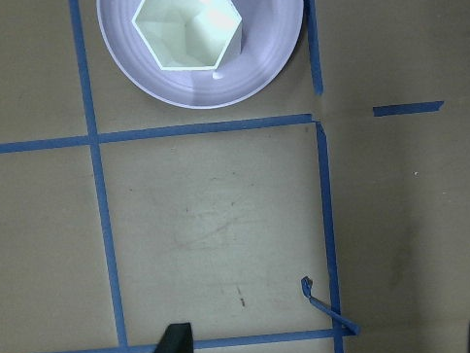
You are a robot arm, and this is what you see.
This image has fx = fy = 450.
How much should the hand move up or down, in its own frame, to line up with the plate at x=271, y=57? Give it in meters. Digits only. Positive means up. 0.134
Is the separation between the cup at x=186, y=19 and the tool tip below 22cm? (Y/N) N
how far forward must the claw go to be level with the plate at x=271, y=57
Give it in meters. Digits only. 0.308
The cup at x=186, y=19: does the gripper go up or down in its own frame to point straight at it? up
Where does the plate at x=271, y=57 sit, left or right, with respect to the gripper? left
